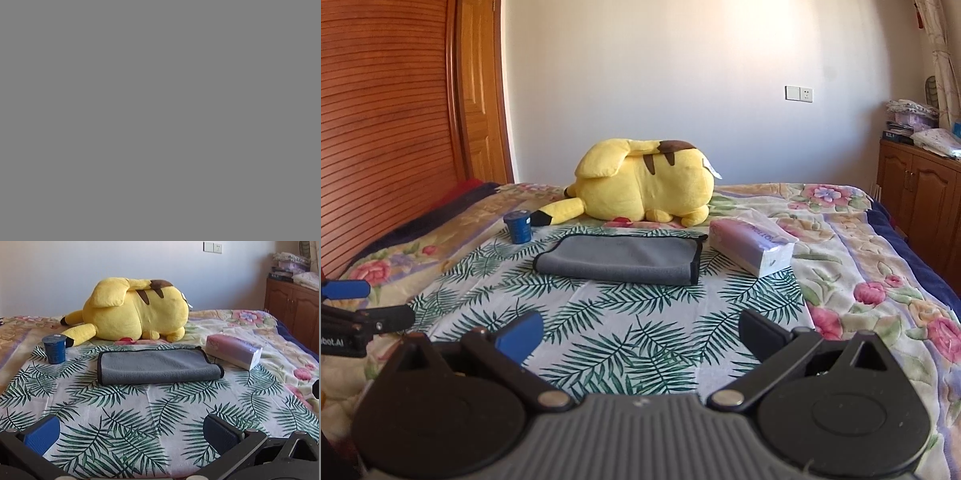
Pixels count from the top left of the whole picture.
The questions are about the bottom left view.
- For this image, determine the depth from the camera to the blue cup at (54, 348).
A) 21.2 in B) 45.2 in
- A)
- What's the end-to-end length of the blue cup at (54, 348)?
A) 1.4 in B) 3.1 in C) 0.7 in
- B)
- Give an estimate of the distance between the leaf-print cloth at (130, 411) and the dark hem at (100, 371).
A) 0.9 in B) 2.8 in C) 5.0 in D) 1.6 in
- C)
